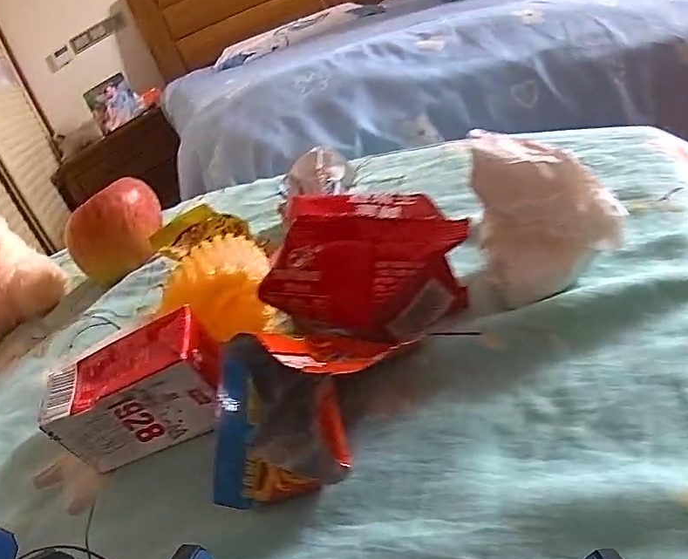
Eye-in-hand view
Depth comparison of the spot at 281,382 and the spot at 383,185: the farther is the spot at 383,185.
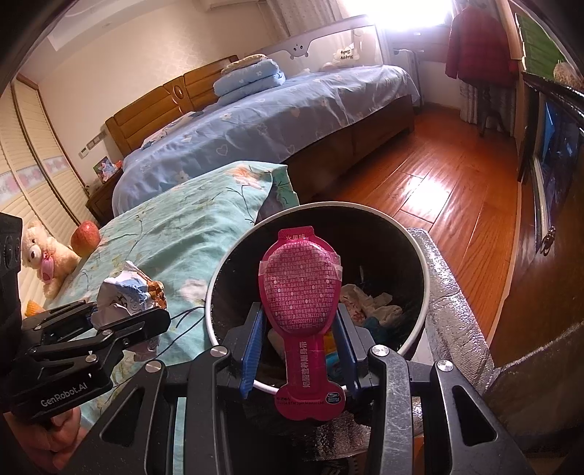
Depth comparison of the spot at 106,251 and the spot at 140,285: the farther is the spot at 106,251.
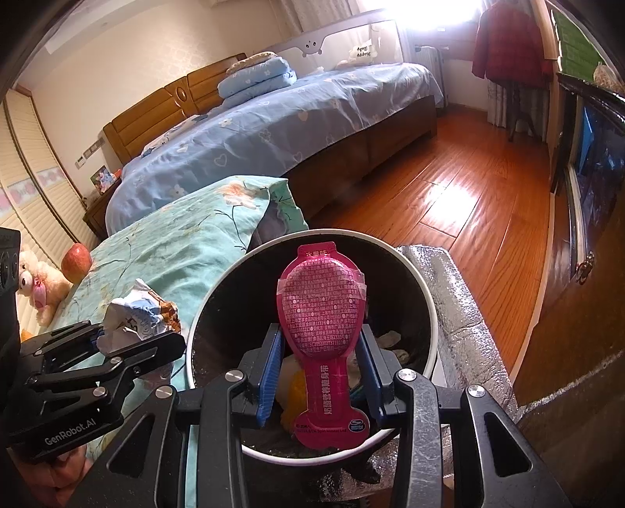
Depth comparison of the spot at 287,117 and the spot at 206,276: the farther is the spot at 287,117.
